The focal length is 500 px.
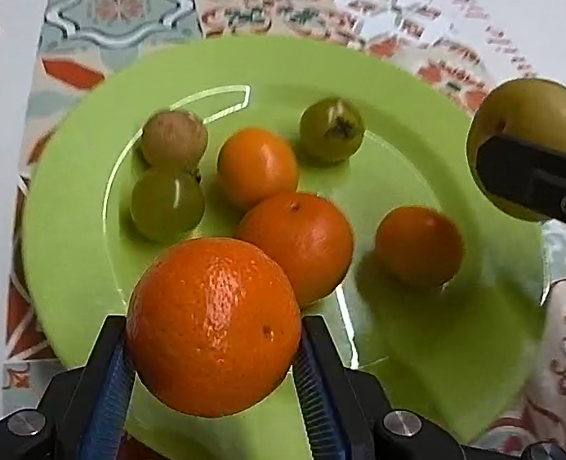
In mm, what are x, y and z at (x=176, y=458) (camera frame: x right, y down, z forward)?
(-29, 66, 132)

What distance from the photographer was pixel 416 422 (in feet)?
0.274

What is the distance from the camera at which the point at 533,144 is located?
5.12 inches

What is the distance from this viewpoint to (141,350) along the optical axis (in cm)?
9.9

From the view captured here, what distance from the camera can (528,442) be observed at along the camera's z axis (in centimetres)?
17.3

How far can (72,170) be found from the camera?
0.611ft

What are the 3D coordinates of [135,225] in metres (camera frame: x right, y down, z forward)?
(-0.057, -0.001, 0.189)

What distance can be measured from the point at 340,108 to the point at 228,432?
0.140 meters

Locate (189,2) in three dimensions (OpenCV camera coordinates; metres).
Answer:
(-0.059, -0.149, 0.301)

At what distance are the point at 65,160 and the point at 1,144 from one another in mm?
54

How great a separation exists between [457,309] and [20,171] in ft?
0.650

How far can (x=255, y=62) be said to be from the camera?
24.4 centimetres

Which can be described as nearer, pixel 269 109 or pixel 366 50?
pixel 269 109

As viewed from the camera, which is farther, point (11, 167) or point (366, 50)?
point (366, 50)

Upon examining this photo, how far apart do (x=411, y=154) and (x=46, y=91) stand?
0.190m

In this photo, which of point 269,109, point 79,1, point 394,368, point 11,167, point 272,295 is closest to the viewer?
point 272,295

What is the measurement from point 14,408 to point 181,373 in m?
0.093

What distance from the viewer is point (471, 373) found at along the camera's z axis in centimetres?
17.0

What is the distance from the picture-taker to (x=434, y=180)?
23.1 cm

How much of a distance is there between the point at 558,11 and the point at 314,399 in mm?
489

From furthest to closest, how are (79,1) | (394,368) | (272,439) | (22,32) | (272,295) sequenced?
(79,1)
(22,32)
(394,368)
(272,439)
(272,295)

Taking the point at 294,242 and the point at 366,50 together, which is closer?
the point at 294,242

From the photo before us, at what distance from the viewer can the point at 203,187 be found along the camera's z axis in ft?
0.685
